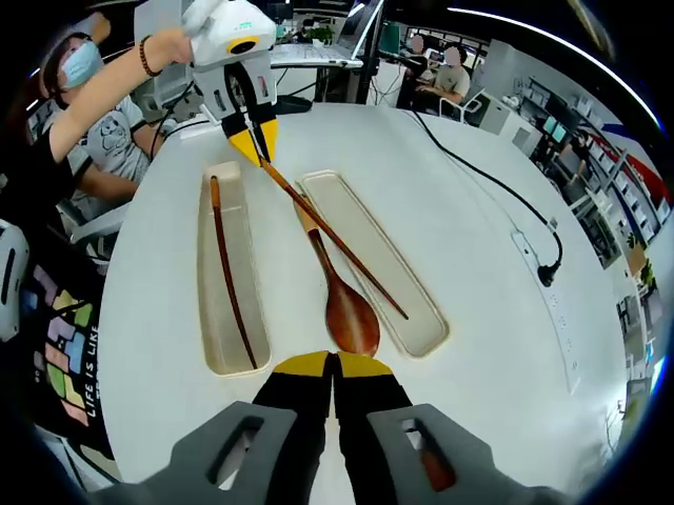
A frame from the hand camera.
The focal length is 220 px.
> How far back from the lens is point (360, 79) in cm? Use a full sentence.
From where the picture was taken, point (360, 79) is about 52.5 centimeters away.
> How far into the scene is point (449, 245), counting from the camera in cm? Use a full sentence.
The depth of point (449, 245) is 24.1 centimeters.
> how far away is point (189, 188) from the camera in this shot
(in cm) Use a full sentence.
The picture puts point (189, 188) at a depth of 24.5 centimeters.
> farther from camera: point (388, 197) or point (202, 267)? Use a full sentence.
Comparing point (388, 197) with point (202, 267), the object at greater depth is point (388, 197).
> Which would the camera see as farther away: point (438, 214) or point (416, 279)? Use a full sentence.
Of point (438, 214) and point (416, 279), the one with the larger depth is point (438, 214).
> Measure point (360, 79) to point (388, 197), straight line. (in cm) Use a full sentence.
From point (360, 79) to point (388, 197) it is 52.1 centimeters.
